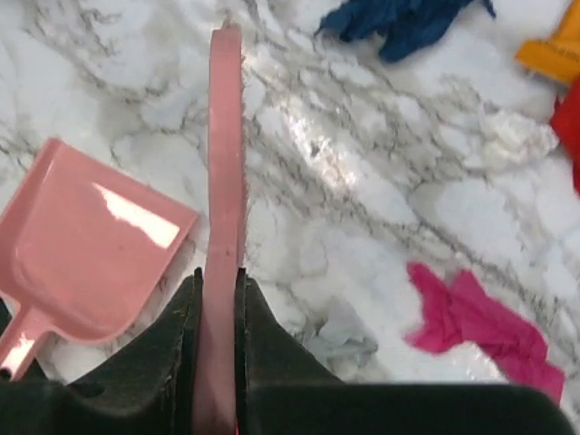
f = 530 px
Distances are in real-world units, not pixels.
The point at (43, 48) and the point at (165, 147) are 145 millimetres apart.
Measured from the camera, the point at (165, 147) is 404 millimetres away.
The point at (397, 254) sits 372 millimetres from the camera.
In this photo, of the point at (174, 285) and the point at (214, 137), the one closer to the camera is the point at (214, 137).
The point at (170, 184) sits 401 millimetres from the camera.
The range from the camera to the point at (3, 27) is 436 millimetres.
